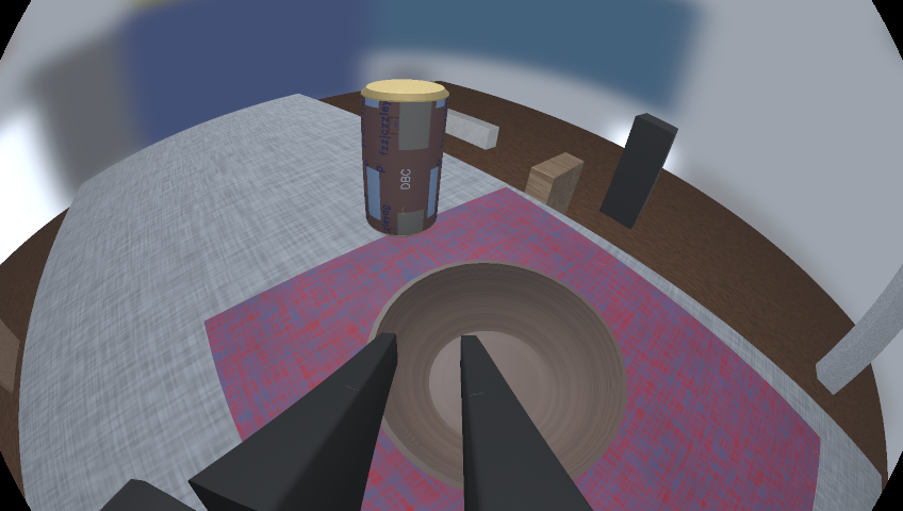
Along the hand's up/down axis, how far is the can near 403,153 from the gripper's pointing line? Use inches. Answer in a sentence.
From the hand camera's perspective, the can near 403,153 is offset from the gripper centerline by 4 inches up.
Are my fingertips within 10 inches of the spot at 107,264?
no
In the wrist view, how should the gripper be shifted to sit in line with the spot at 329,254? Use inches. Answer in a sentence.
To point right at the spot at 329,254, I need to shift 4 inches left and 1 inch up.
